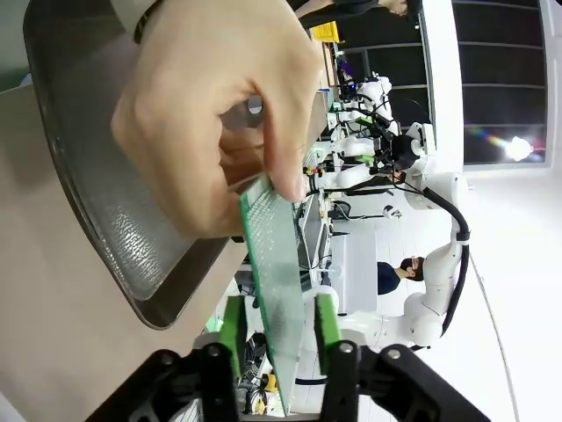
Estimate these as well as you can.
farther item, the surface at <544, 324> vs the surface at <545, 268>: the surface at <545, 268>
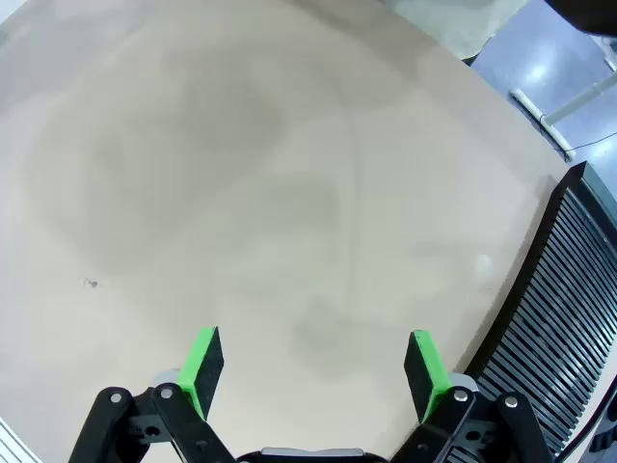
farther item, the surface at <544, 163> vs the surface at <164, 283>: the surface at <544, 163>
